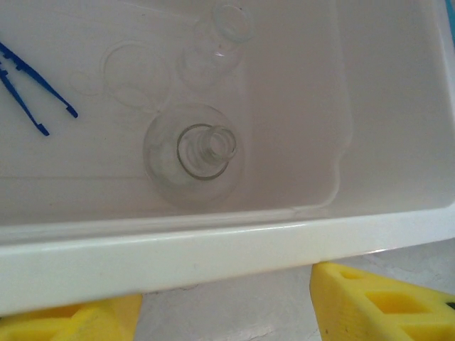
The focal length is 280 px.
[INFO] lateral correction for the dark-blue tweezers: Left.
[INFO] the dark-blue tweezers ahead of fingertips along the gripper's axis: 15.2 centimetres.
